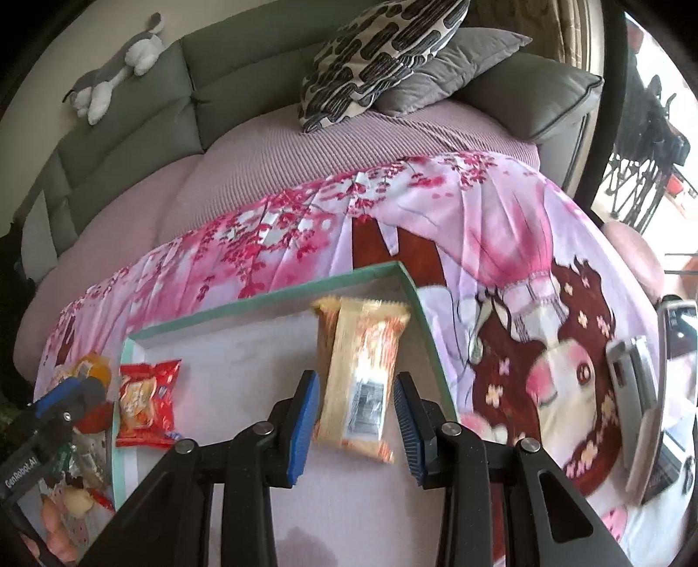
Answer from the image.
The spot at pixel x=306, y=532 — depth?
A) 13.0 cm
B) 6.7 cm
A

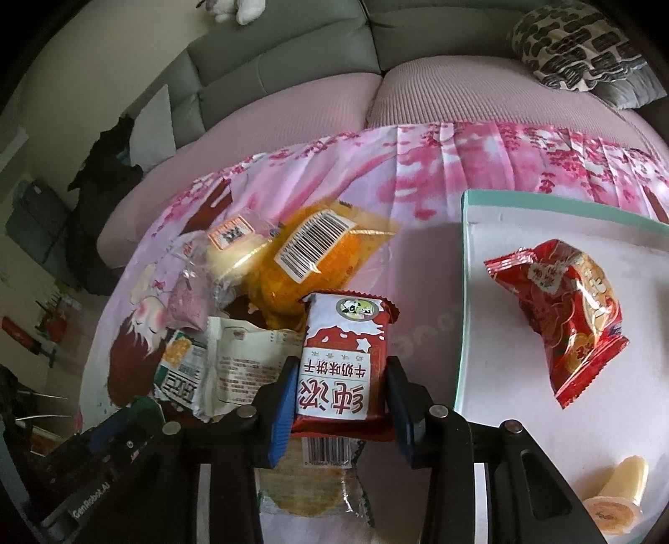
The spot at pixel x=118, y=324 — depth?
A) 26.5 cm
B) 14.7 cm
A

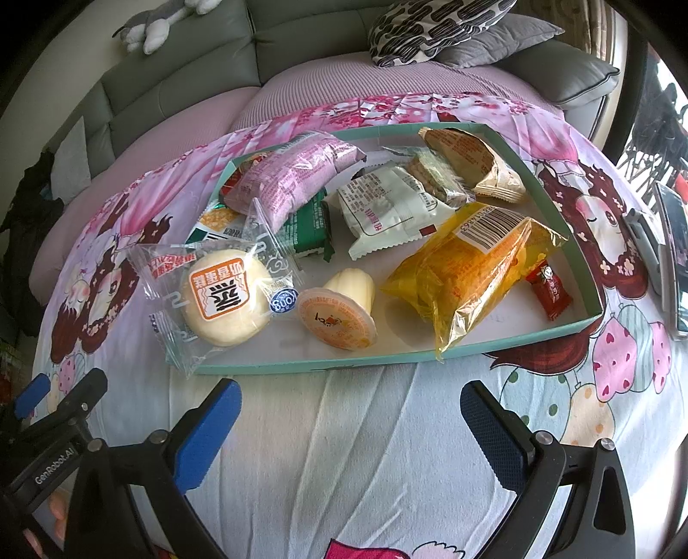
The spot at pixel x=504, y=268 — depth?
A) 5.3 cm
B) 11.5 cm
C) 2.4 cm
B

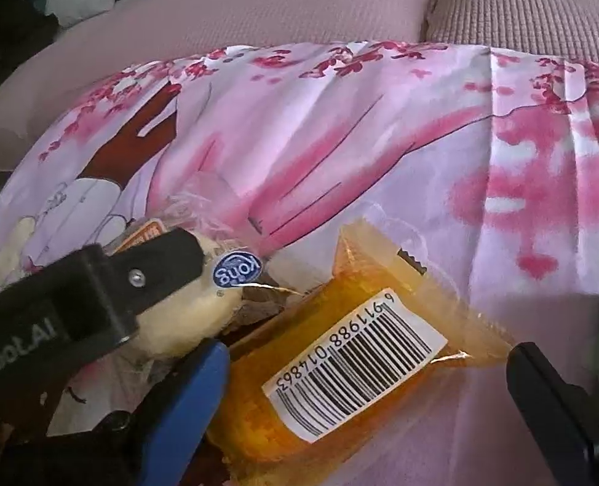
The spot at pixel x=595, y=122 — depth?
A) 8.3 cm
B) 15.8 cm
B

